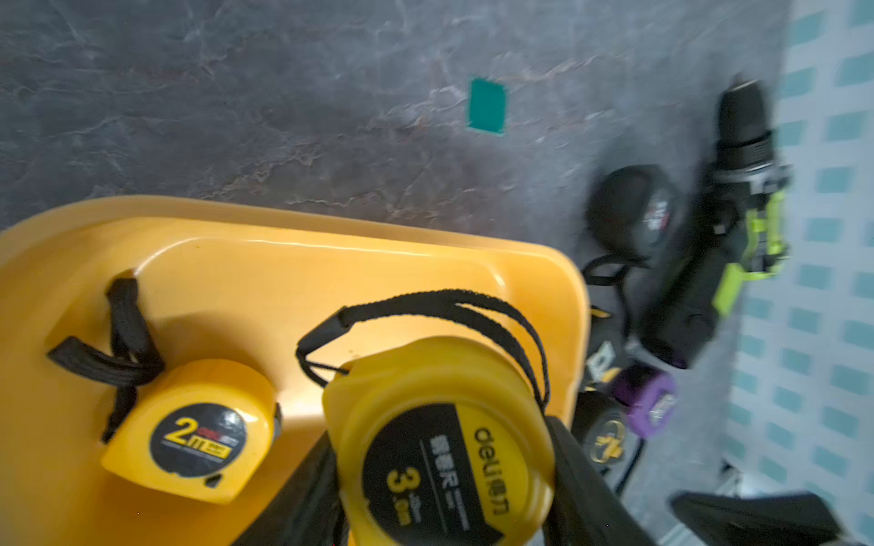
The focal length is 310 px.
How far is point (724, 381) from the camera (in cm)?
44.3
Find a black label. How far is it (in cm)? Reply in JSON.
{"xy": [198, 438], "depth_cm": 13.9}
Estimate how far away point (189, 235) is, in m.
0.143
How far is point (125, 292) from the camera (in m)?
0.134
